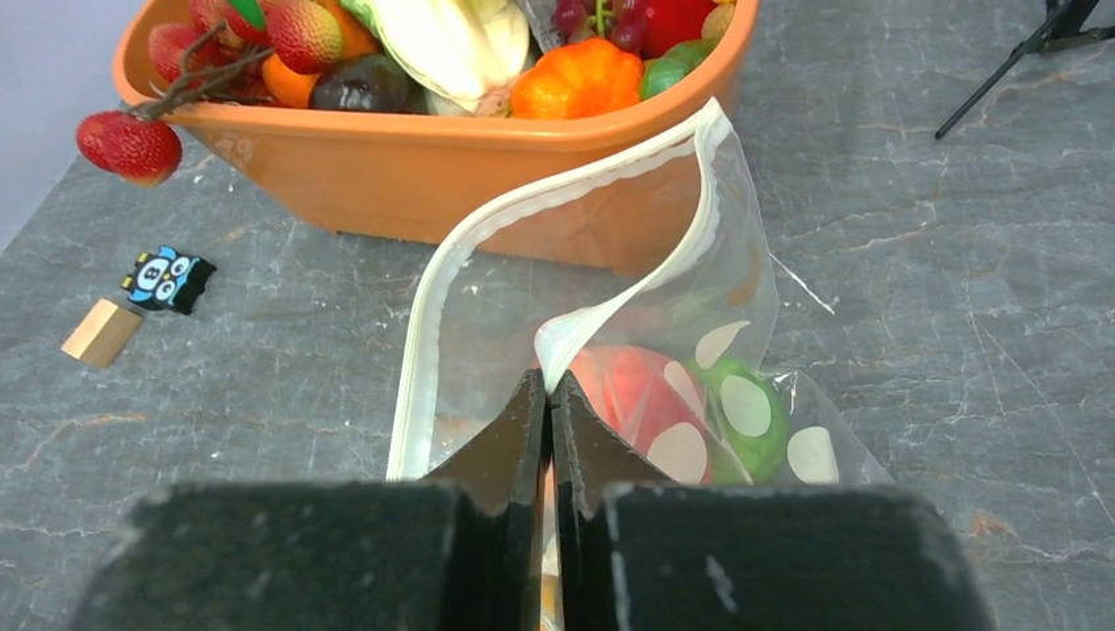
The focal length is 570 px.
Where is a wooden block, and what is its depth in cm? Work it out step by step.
Pixel: (99, 338)
Opposite edges: (82, 360), (121, 308)
Apparent size = √((121 - 82)² + (360 - 308)²) = 65 px
Actual size ≈ 5.0 cm
Distance = focal length · actual size / apparent size = 570 · 5.0 / 65 = 43.8 cm
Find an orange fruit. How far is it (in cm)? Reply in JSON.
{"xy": [288, 84], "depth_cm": 33.7}
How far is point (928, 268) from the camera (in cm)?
34.8
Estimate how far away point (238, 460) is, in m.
0.40
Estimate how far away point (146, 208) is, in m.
0.54
